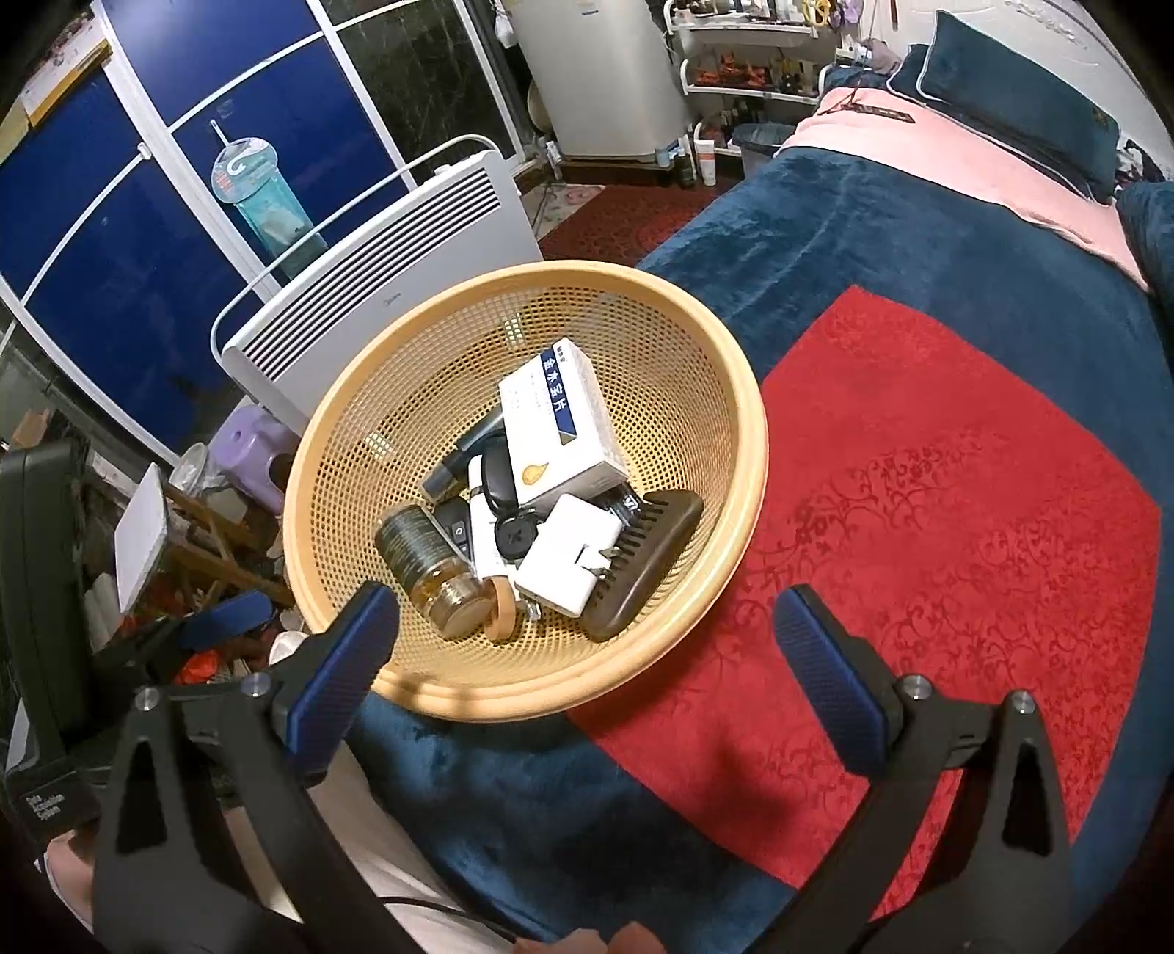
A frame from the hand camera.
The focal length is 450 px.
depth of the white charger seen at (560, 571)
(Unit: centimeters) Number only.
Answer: 23.8
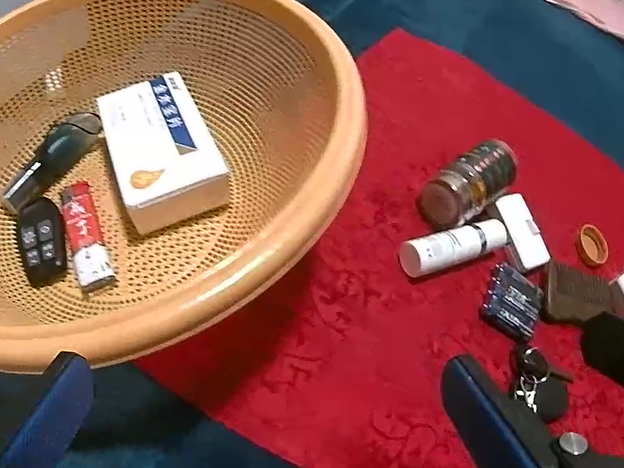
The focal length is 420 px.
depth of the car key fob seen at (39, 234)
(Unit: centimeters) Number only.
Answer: 23.4
